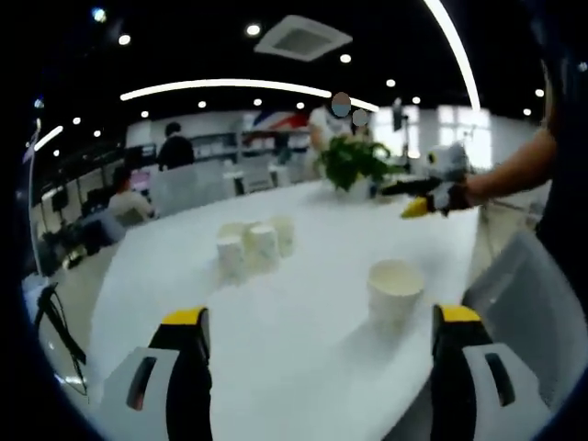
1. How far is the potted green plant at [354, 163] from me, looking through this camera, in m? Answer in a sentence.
In camera coordinates, the potted green plant at [354, 163] has a depth of 0.786 metres.
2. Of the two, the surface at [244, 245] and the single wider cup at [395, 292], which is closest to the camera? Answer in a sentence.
In the depth comparison of the surface at [244, 245] and the single wider cup at [395, 292], the closer one is the single wider cup at [395, 292].
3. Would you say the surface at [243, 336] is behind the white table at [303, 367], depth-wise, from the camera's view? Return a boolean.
true
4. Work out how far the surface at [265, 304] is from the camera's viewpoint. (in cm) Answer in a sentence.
In camera coordinates, the surface at [265, 304] has a depth of 30.5 centimetres.
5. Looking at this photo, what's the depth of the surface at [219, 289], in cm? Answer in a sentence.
Looking through the camera, the surface at [219, 289] is about 33.8 centimetres away.
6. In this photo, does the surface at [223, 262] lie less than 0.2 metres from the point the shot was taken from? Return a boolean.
false
